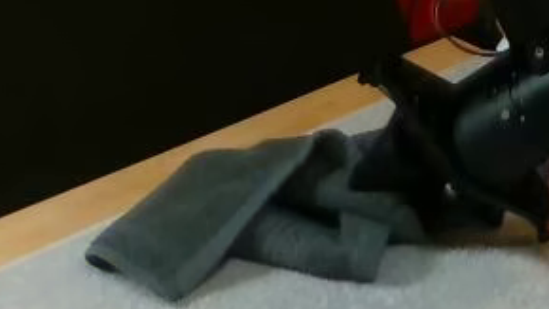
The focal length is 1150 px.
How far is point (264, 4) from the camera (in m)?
1.27
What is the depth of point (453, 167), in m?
0.64
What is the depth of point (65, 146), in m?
1.16
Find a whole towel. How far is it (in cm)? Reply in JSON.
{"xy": [277, 201], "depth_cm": 71.8}
